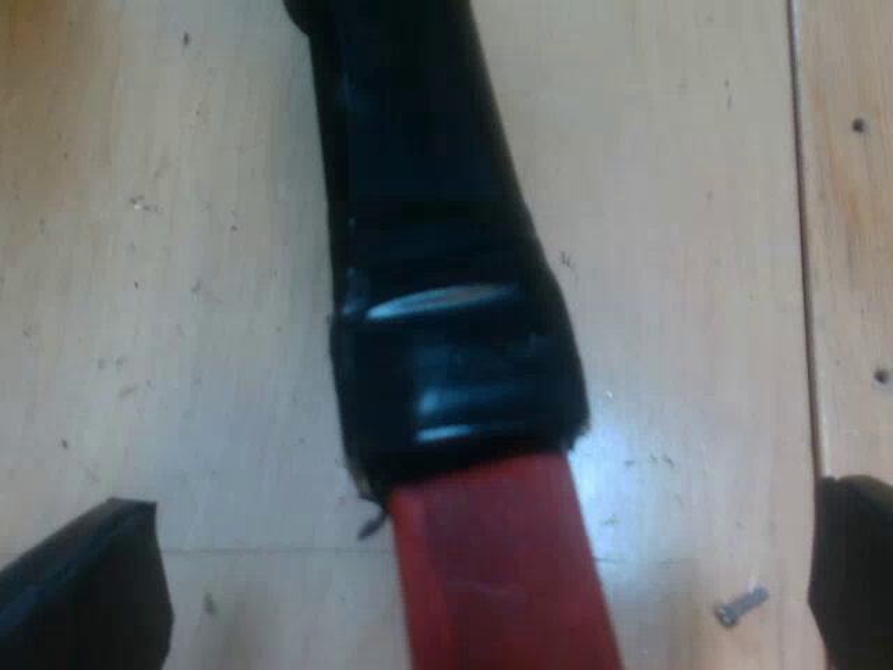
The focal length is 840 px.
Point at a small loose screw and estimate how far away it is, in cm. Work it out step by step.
Pixel: (741, 603)
Opposite edges: (718, 620), (762, 587)
Span in pixels = √((762 − 718)² + (620 − 587)²) = 55 px
Physical span ≈ 1.3 cm
Depth = focal length × physical span ÷ span in pixels = 840 × 1.3 ÷ 55 = 19.9 cm
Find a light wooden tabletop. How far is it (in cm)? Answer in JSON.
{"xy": [166, 281], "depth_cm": 23.0}
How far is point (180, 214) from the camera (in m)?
0.236
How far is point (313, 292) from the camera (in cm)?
22.7
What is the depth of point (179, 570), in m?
0.210
